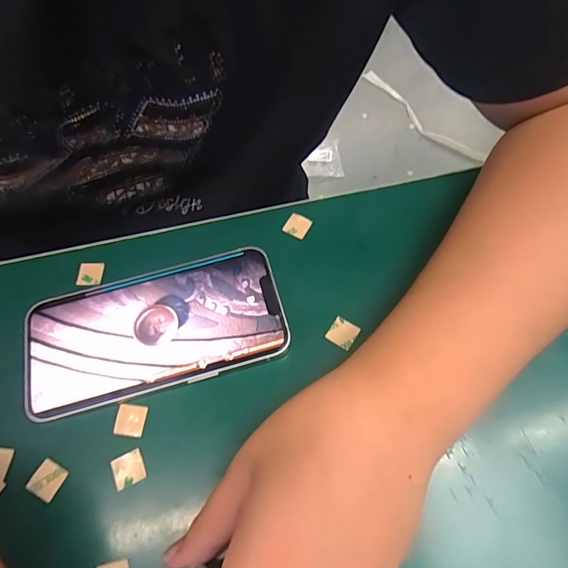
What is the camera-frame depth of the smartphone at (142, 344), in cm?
24.1
